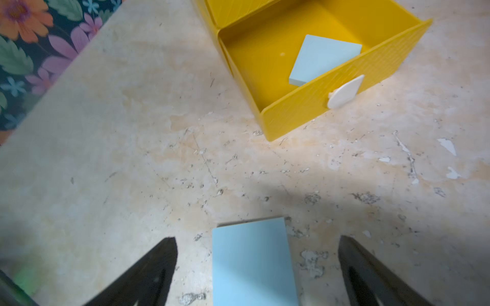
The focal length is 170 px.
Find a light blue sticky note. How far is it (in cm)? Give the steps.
Pixel: (252, 267)
Edges: (212, 263), (291, 261)
Apparent size = √((291 - 212)² + (263 - 261)²) = 79 px
Actual size ≈ 7.5 cm
Distance = focal length × actual size / apparent size = 170 × 7.5 / 79 = 16.1 cm
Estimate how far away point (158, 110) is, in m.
0.27
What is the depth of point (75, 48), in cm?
42.7
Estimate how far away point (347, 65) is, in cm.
15.8
